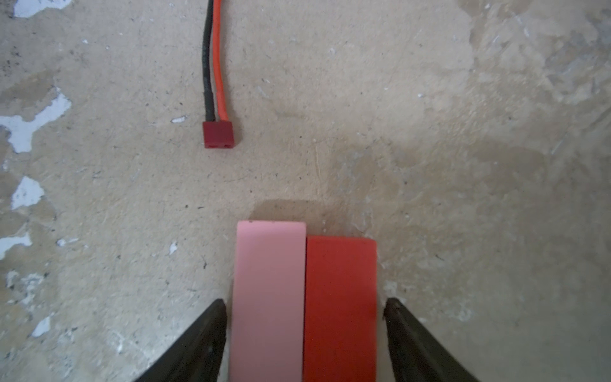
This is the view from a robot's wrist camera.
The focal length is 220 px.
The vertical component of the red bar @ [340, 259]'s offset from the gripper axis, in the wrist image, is 2.3 centimeters up.
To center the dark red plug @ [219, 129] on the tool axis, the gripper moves 3.8 centimeters left and 6.6 centimeters up.
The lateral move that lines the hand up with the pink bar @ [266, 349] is 1.4 centimeters left.
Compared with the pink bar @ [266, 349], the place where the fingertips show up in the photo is higher.
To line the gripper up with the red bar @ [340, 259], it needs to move 1.6 centimeters right.
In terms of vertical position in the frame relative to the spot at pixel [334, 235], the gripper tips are further down.
